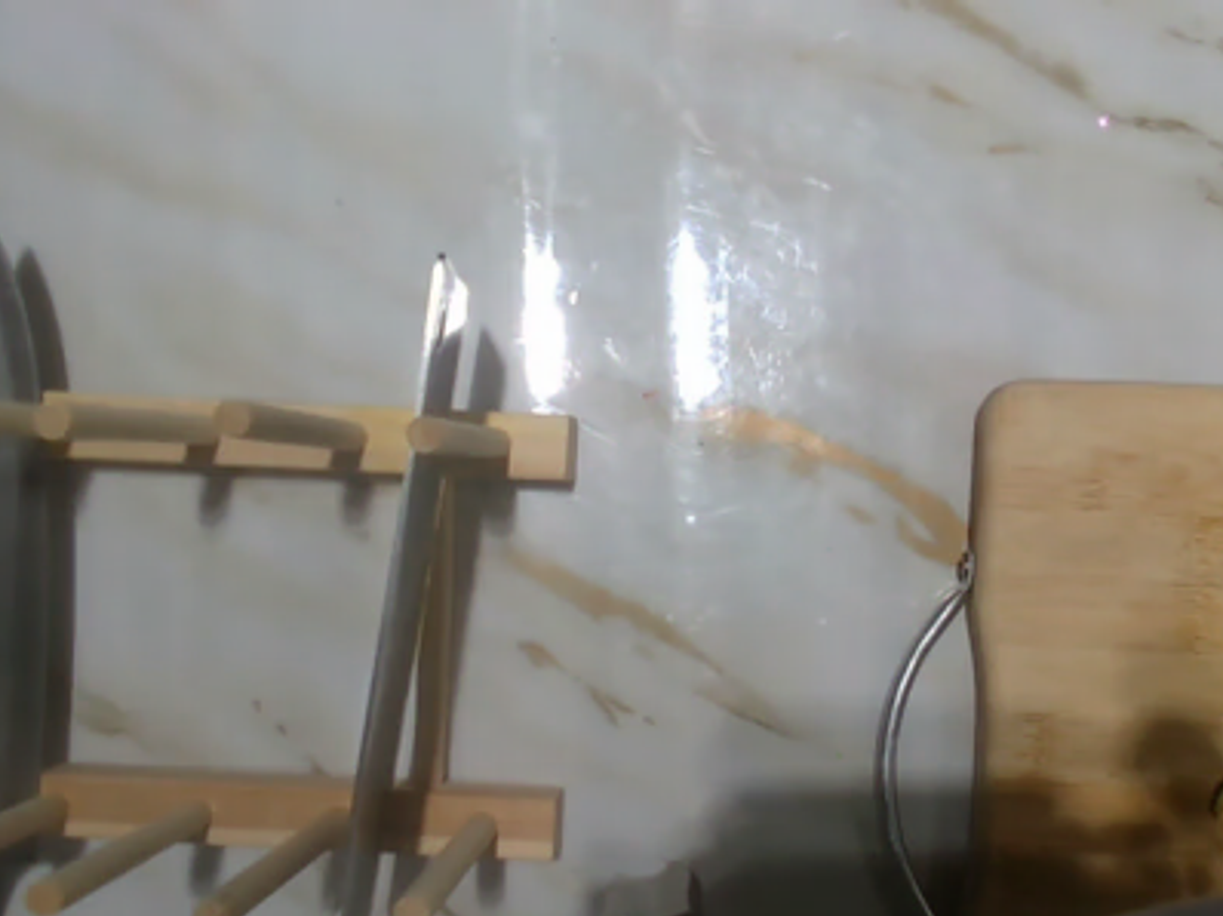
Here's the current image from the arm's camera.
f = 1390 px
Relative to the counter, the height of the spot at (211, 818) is 1.8 centimetres.
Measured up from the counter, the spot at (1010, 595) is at 1.8 centimetres.
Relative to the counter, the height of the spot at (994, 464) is 1.8 centimetres.
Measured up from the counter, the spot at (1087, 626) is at 1.8 centimetres.
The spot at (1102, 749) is 1.7 centimetres above the counter.
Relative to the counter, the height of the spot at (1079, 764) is 1.7 centimetres.
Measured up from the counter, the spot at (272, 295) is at 0.0 centimetres.
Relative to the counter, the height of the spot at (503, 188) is 0.0 centimetres.
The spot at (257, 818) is 1.7 centimetres above the counter.
